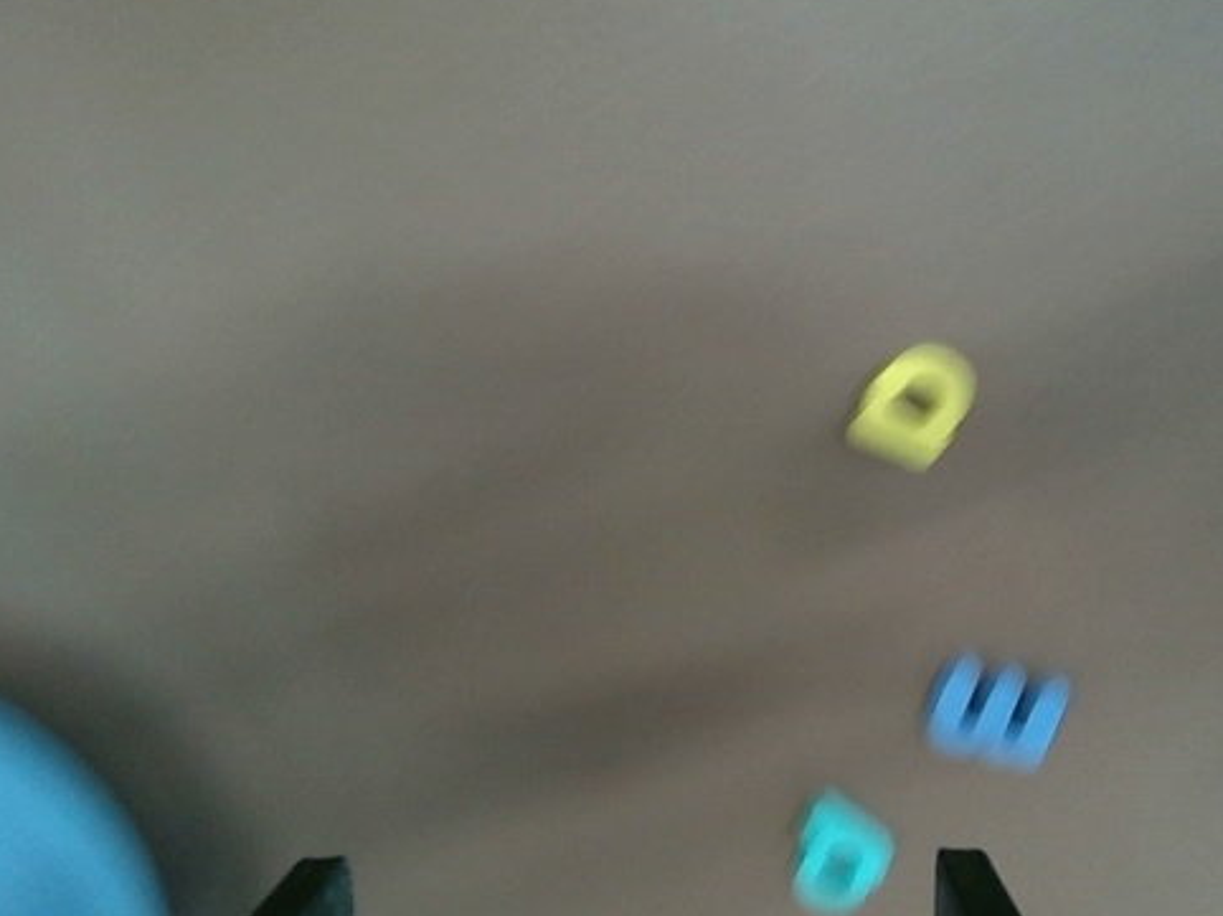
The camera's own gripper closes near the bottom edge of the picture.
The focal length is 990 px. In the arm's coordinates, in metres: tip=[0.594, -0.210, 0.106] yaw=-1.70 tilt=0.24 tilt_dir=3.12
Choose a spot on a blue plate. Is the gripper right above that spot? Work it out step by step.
Blue plate: at (29, 907)
Spot straight below the gripper: (661, 590)
Offset right in the image: about -0.194 m
Offset up in the image: about -0.096 m
Image right, in the arm's axes = (cos(yaw), sin(yaw)) = (cos(-1.70), sin(-1.70)) = (-0.129, -0.992)
Image up, in the arm's axes = (-sin(yaw), cos(yaw)) = (0.992, -0.129)
Move = offset right * image right + offset up * image up = -0.194 * (-0.129, -0.992) + (-0.096) * (0.992, -0.129) = (-0.070, 0.205) m
Target = tip + move = (0.594, -0.210) + (-0.070, 0.205) = (0.524, -0.005) m
Length of the move = sqrt((-0.070)^2 + 0.205^2) = 0.217 m
Lined up (within 0.02 m)? 0.217 >= 0.02, so no
